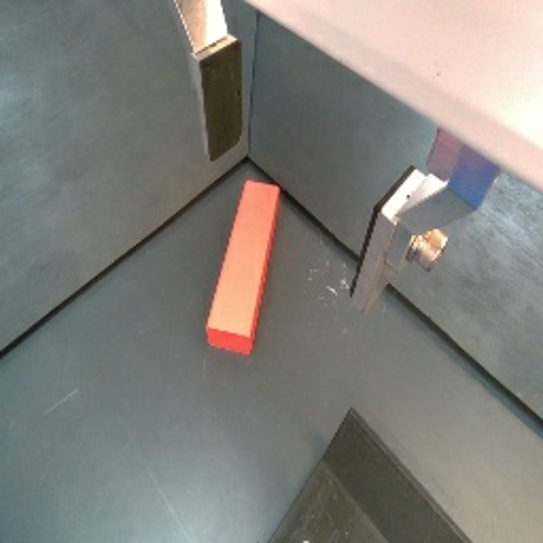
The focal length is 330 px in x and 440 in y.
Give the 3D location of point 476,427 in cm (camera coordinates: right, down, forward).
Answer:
(17.9, 9.8, 27.9)

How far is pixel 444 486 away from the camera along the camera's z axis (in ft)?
0.846

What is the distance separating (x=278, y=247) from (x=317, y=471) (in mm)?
180

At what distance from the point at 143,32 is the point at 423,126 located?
299mm

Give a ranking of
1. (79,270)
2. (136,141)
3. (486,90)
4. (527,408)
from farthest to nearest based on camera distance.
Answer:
(136,141) > (79,270) > (527,408) > (486,90)

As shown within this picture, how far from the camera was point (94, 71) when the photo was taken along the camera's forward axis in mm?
328

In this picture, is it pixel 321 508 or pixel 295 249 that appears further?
pixel 295 249

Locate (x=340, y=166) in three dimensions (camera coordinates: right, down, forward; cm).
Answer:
(8.3, -8.9, 36.4)

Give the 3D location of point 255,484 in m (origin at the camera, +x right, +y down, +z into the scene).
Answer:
(-0.007, 0.123, 0.257)

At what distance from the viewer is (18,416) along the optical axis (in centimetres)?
27.9

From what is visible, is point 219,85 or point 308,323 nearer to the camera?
point 219,85

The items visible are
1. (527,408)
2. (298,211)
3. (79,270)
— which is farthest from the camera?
(298,211)

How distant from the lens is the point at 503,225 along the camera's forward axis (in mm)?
290

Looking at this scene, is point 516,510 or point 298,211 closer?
point 516,510

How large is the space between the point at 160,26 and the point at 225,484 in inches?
13.87

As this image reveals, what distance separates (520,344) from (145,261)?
361mm

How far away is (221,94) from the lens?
158 millimetres

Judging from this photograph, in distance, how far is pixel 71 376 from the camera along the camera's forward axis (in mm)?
296

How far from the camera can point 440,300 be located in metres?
0.313

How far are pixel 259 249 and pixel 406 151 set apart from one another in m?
0.164

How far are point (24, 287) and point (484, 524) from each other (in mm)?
414

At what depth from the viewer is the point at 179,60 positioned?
373 mm

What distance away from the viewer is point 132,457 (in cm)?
26.5
